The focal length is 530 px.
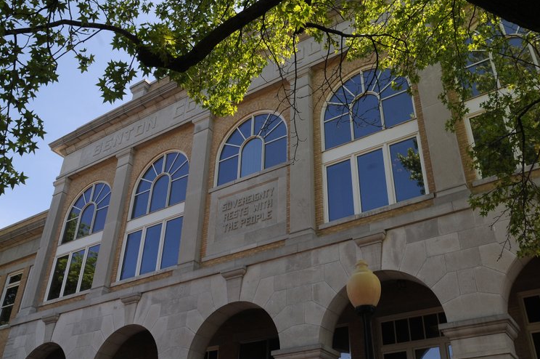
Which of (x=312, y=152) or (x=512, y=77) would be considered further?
(x=312, y=152)

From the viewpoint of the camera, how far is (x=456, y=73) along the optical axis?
33.5 feet

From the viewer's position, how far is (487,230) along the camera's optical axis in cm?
1116

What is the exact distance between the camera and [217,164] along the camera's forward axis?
17864 mm

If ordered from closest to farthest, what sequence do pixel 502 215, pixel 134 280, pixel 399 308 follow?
pixel 502 215
pixel 399 308
pixel 134 280

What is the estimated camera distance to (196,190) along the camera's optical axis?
56.8 ft

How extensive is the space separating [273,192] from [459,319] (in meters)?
6.63

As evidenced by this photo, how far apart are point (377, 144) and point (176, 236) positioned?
7.34 m

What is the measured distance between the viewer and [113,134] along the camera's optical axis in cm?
2196

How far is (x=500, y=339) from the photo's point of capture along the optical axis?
10011 mm

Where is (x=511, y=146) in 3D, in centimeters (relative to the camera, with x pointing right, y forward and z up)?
(428, 944, 59)

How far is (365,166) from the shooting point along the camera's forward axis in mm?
14443

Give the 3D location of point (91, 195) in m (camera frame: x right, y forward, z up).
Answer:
(-7.27, 21.65, -0.67)

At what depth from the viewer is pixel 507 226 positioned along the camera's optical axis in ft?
33.3

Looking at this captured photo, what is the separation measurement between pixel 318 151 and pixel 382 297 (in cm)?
446

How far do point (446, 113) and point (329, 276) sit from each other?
16.4ft

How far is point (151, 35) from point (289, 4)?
236 centimetres

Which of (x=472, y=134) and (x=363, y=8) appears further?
(x=472, y=134)

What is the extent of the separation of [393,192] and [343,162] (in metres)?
1.96

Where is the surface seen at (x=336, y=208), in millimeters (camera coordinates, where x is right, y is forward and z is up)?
(1786, 14317, -771)

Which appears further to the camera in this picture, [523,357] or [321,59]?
[321,59]

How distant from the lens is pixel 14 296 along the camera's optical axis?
76.6 ft

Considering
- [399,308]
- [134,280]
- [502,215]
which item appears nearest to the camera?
[502,215]
